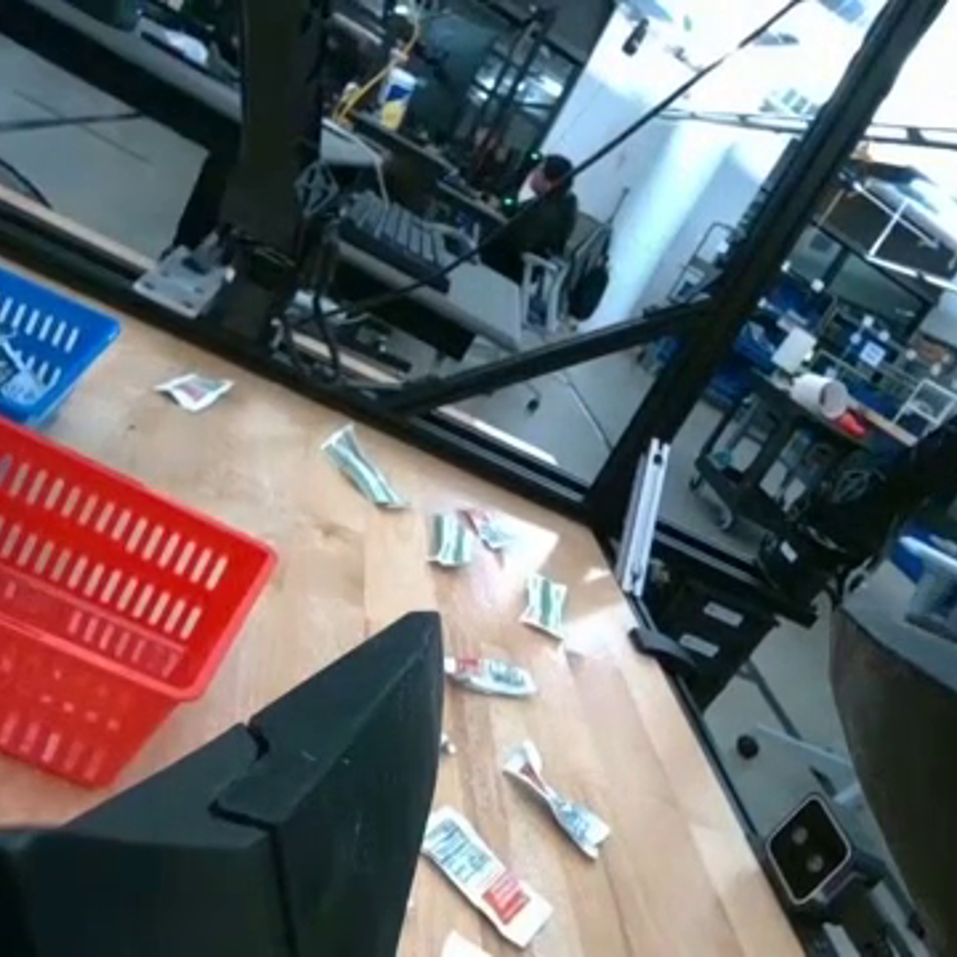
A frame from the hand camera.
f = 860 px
gripper aim correction toward the white packet at (511, 905) (inches; count right and down as positive):
[-1.0, +8.4]
the red tray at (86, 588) L-R distance from jaws (inches; positive means right):
-8.0
remaining fingertip advance to the red tray (inches):
8.7
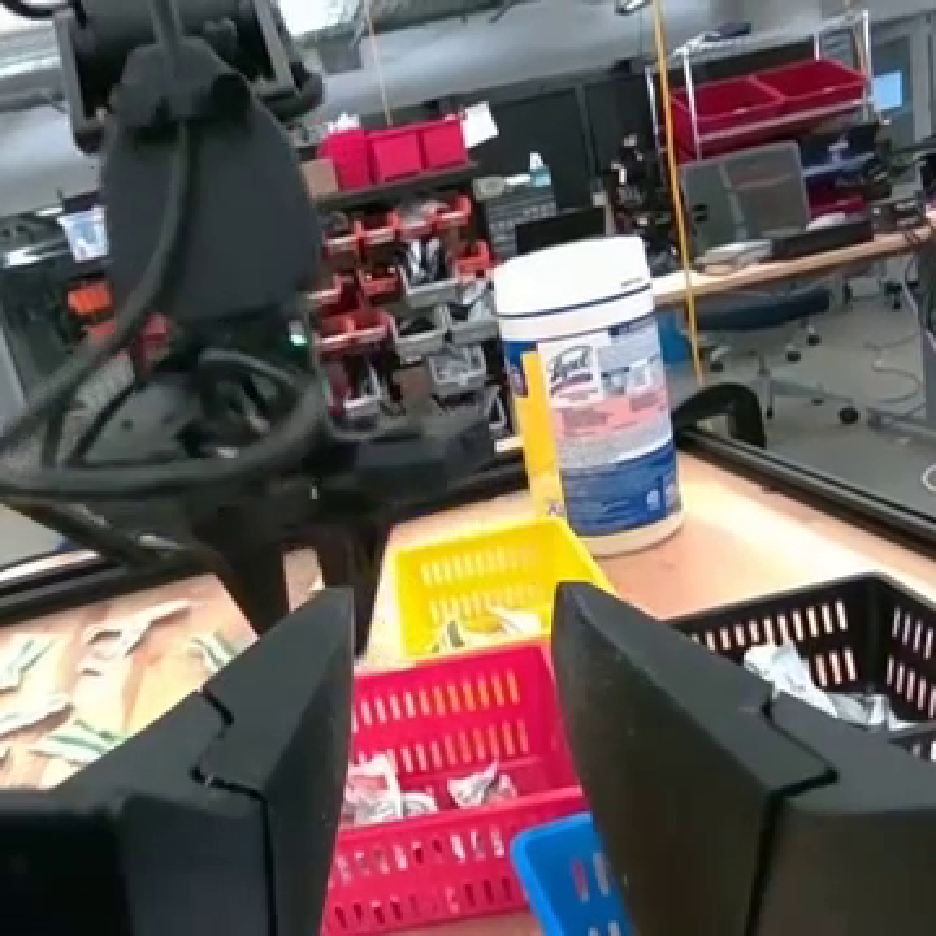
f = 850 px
the small yellow plastic tray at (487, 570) L-R distance from jaws (inches; use signs: + is right):
+2.5
remaining fingertip advance to the small yellow plastic tray (inches):
14.9
